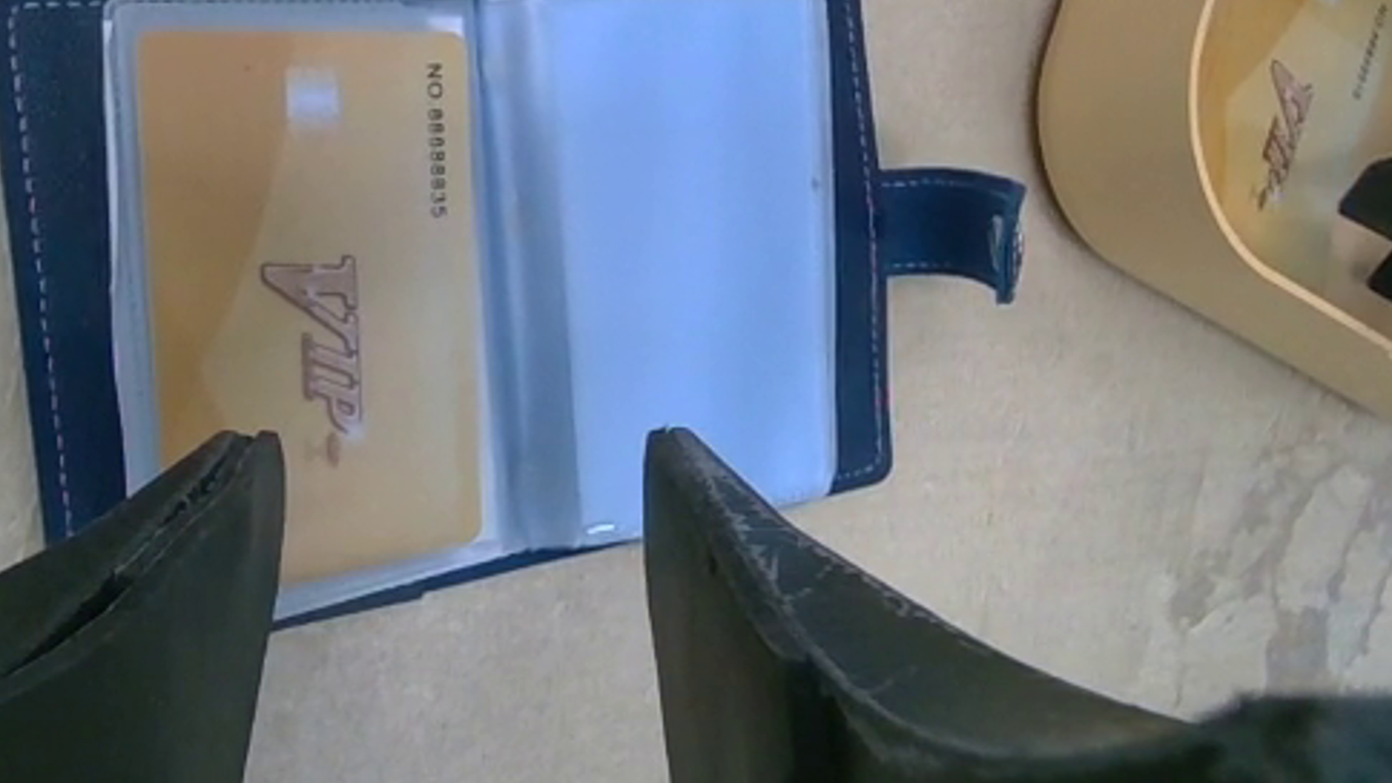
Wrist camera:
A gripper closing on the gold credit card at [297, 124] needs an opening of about 2 inches.
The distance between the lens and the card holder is 8 inches.
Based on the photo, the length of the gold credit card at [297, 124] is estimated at 3 inches.
